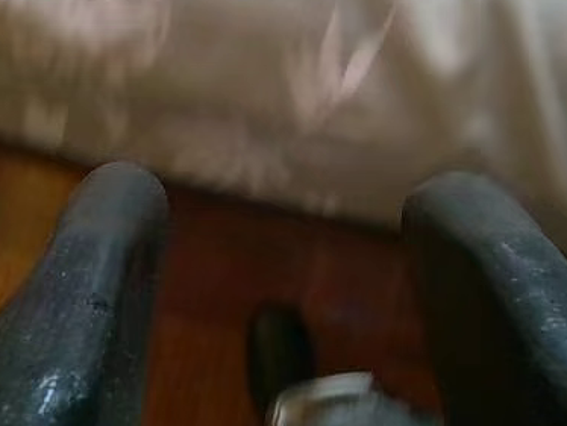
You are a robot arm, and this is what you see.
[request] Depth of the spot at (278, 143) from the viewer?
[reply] 13 in
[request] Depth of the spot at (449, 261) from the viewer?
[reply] 3 in
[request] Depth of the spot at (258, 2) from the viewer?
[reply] 11 in
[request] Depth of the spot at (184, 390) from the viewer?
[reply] 27 in
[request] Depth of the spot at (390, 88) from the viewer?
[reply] 11 in
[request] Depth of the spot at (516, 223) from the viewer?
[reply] 3 in
